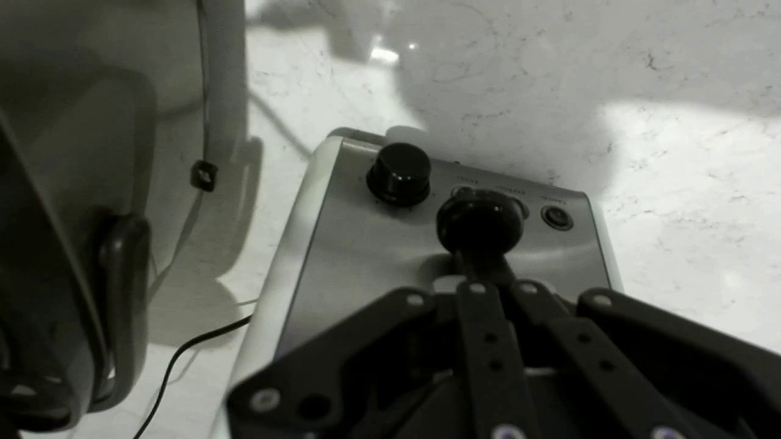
Width-wise, the black dial seen at x=397, y=178 comes in at 1.0 inches.
